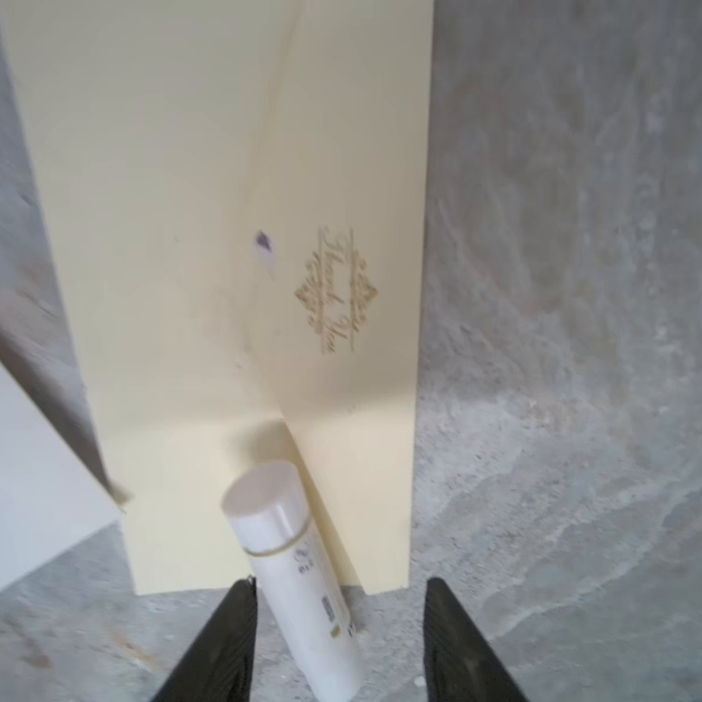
- If the yellow letter were pushed a little toward the right edge of the frame, would it get farther from the centre?
- No
- Relative to the gripper in the camera image, which side does the yellow letter leave unoccupied, left or right?
- Right
